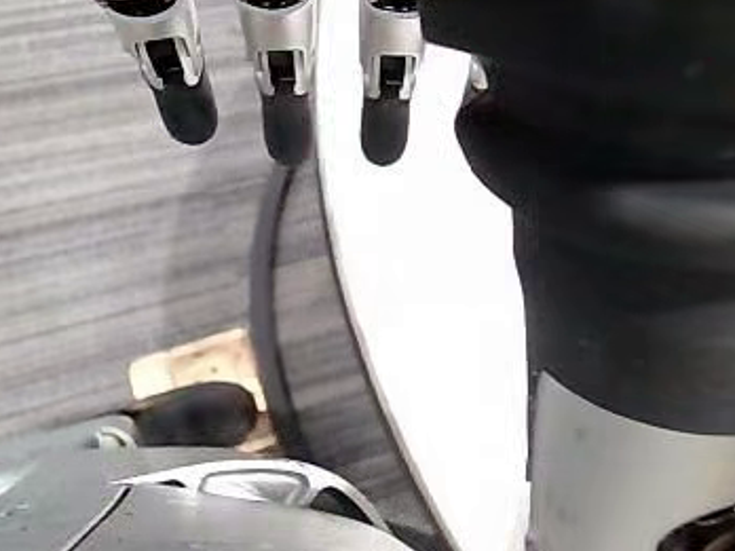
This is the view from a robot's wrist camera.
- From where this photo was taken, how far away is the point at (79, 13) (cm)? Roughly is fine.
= 61
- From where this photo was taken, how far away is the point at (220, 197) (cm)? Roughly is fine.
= 59
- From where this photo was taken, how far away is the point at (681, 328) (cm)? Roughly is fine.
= 6
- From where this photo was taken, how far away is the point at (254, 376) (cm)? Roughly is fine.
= 55
